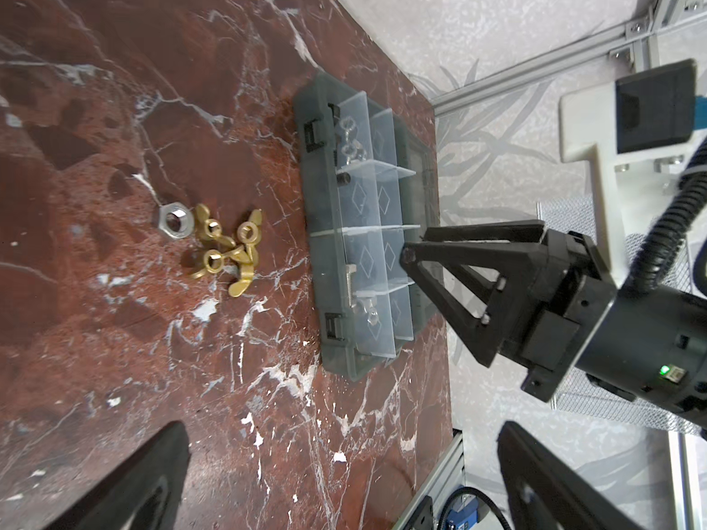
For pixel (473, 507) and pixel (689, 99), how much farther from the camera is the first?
approximately 480mm

